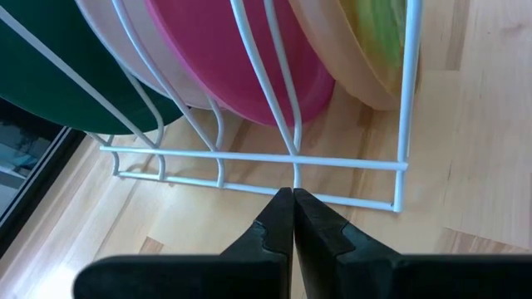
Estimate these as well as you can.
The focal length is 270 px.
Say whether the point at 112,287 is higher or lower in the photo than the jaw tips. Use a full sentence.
In the photo, the point at 112,287 appears lower than the jaw tips.
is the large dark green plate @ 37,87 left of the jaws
Yes.
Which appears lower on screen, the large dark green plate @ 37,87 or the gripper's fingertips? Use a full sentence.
In the camera image, the gripper's fingertips appear lower than the large dark green plate @ 37,87.
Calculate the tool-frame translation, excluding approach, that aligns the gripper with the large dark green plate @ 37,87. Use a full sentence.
Move the gripper 0.169 m to the left and 0.035 m up.
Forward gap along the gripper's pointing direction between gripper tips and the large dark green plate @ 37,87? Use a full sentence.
The remaining forward travel before the fingers are even with the large dark green plate @ 37,87 is 0.090 m.
